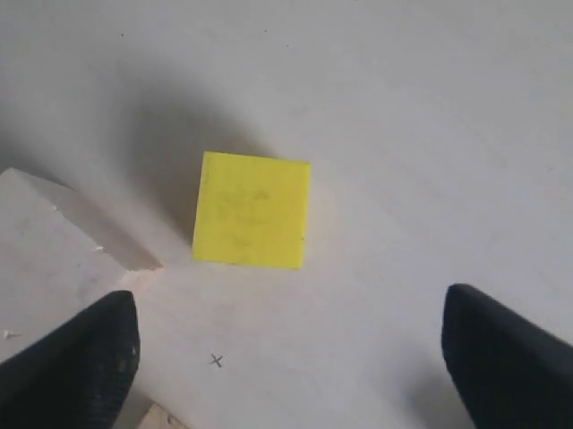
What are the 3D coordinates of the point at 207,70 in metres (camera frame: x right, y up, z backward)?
(-0.055, 0.089, -0.311)

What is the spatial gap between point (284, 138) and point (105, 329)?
0.22 meters

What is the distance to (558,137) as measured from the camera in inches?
12.60

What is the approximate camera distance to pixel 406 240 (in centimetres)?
30.3

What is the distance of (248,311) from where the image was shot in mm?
291

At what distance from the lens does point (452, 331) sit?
0.376 feet

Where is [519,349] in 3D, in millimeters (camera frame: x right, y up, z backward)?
(45, -29, -86)

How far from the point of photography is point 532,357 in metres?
0.08

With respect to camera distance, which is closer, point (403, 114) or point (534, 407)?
point (534, 407)

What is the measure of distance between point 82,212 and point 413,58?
0.805 ft

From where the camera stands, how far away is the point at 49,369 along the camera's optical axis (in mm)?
80

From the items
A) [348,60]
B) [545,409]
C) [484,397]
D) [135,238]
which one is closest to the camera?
[545,409]

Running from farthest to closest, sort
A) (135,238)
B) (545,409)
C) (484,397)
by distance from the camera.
(135,238), (484,397), (545,409)

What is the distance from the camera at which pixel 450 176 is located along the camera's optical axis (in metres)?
0.31

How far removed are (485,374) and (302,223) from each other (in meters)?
0.14

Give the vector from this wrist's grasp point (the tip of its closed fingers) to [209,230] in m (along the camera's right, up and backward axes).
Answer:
(-0.041, 0.017, -0.106)

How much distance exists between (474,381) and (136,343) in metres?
0.09

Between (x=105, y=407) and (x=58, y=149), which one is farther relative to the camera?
(x=58, y=149)

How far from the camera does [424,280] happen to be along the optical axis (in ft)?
0.98

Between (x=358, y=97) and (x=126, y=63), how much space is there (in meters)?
0.16

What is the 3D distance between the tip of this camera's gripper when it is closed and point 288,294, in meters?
0.18

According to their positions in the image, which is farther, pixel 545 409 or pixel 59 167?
pixel 59 167

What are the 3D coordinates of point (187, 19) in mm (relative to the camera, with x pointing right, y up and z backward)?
(-69, 126, -315)

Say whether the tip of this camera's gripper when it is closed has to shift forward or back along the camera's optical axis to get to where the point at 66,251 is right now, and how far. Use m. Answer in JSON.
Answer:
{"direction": "forward", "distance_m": 0.092}

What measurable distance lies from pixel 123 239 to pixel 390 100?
204 millimetres

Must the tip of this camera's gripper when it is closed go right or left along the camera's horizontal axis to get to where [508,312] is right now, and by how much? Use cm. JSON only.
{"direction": "right", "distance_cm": 4.9}

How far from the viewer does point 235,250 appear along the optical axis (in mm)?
227
